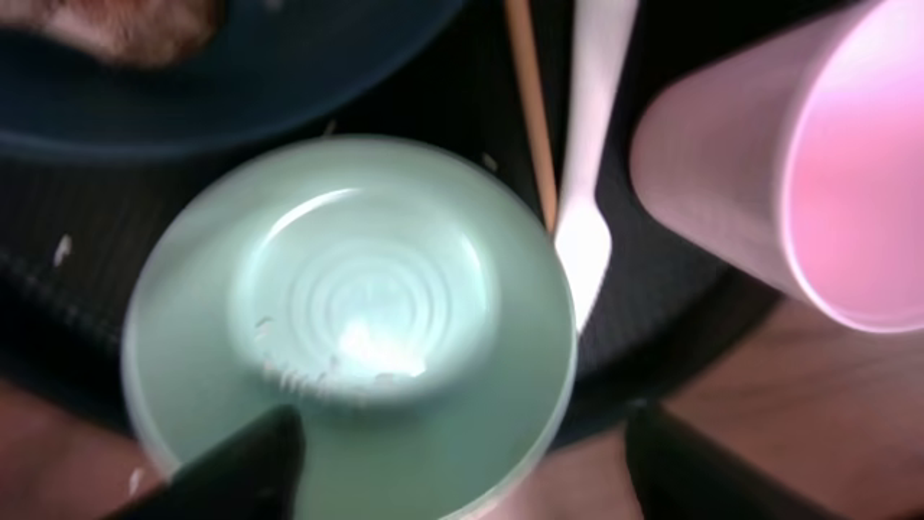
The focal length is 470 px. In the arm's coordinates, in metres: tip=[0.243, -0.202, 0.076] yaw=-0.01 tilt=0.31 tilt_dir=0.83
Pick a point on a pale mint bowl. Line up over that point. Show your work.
Pale mint bowl: pixel (354, 309)
Going straight down, the gripper lands at: (418, 309)
Error right in the image: about -0.022 m
Error up in the image: about 0.001 m
Image right, in the arm's axes = (cos(yaw), sin(yaw)) = (cos(-0.01), sin(-0.01)) = (1.000, -0.010)
Image up, in the arm's axes = (-sin(yaw), cos(yaw)) = (0.010, 1.000)
Move = error right * image right + error up * image up = -0.022 * (1.000, -0.010) + 0.001 * (0.010, 1.000) = (-0.022, 0.001) m
New position = tip + move = (0.243, -0.202) + (-0.022, 0.001) = (0.221, -0.201) m
Distance to move = sqrt((-0.022)^2 + 0.001^2) = 0.022 m
Lined up before moving (within 0.02 m)? 0.022 >= 0.02, so no
